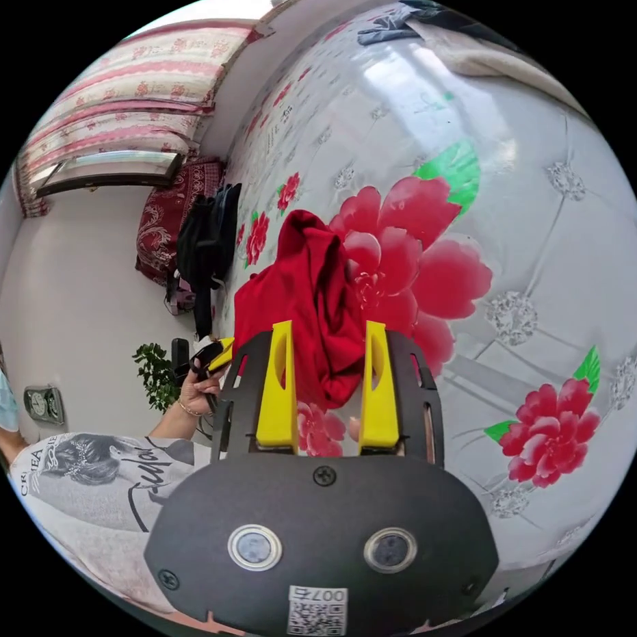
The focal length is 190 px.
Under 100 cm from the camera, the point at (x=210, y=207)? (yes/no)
yes
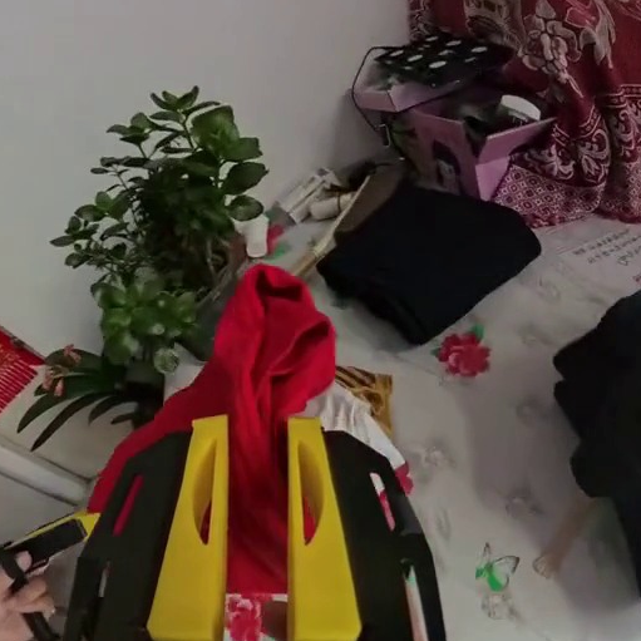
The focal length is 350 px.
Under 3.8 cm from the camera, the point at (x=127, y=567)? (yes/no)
no
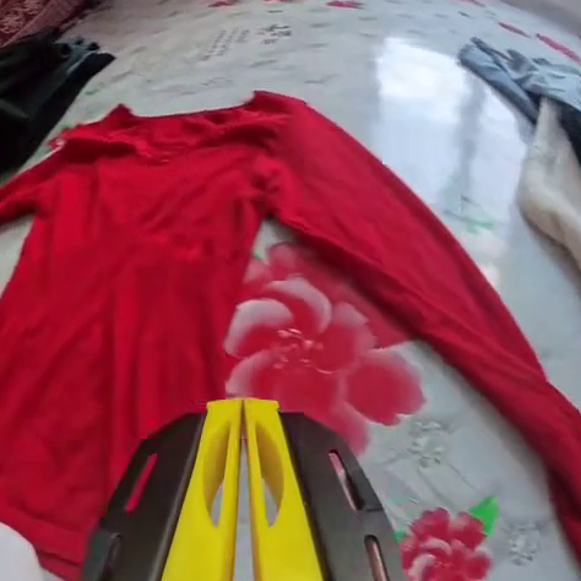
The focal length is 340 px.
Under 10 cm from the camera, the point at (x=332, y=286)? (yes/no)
no
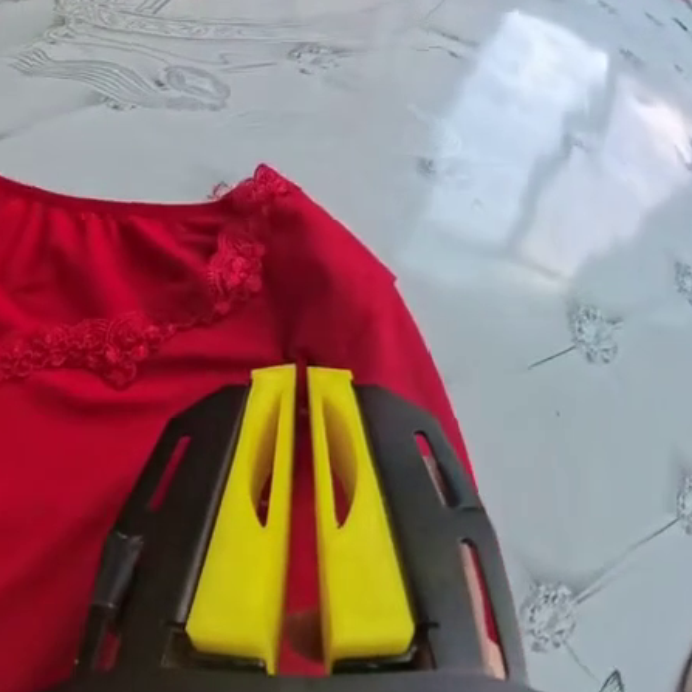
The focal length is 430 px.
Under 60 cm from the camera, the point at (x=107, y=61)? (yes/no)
yes
